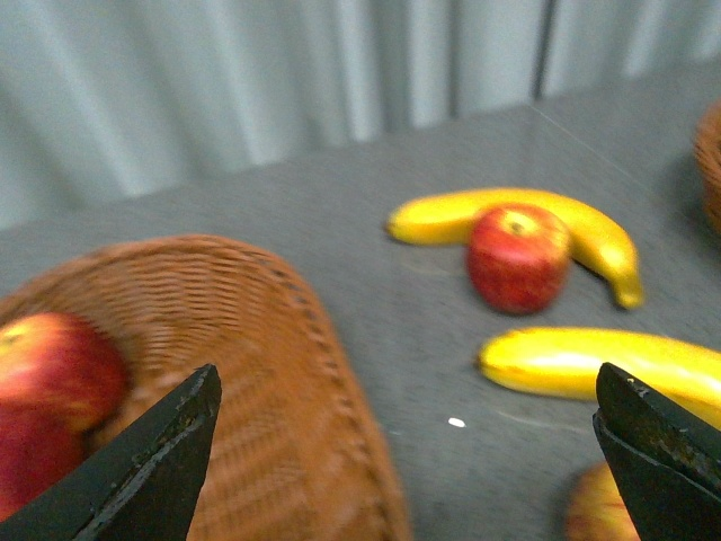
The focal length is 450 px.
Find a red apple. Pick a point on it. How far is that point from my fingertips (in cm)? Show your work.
Where the fingertips would meet: pixel (399, 372), depth ≈ 10.2 cm
Red apple: pixel (61, 369), depth ≈ 24.1 cm
Ahead = object depth - fingertip depth = 24.1 - 10.2 = 13.9 cm
Right of the fingertips ≈ -17.0 cm
Down from the fingertips ≈ 2.8 cm
Distance = √(ahead² + right² + down²) = √(13.9² + (-17.0)² + 2.8²) = 22.1 cm
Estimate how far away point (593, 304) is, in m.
0.323
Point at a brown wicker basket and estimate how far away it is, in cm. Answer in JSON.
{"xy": [301, 468], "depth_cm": 23.9}
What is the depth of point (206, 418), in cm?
9.2
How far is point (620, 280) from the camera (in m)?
0.308
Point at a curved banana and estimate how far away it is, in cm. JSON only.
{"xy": [549, 361], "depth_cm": 25.7}
